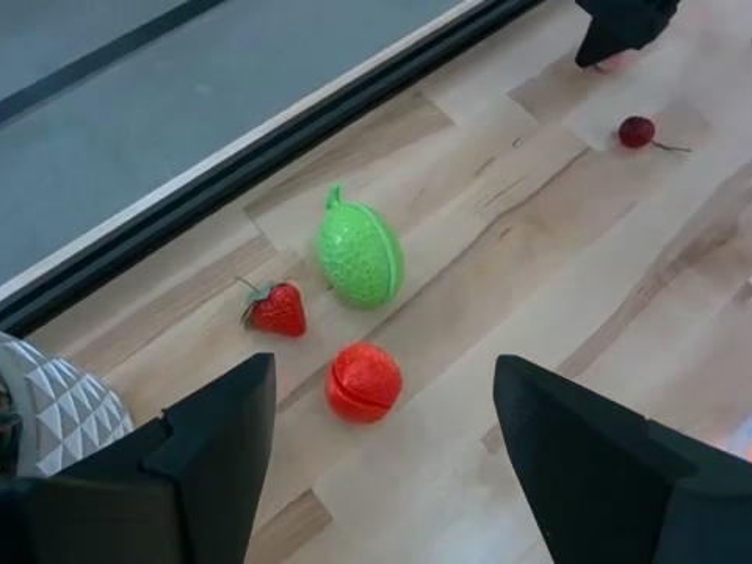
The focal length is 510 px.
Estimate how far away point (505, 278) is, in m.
0.345
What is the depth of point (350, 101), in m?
0.380
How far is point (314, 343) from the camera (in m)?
0.324
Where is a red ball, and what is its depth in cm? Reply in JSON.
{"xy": [364, 381], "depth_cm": 27.8}
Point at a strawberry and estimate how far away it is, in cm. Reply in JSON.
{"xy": [278, 307], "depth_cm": 30.4}
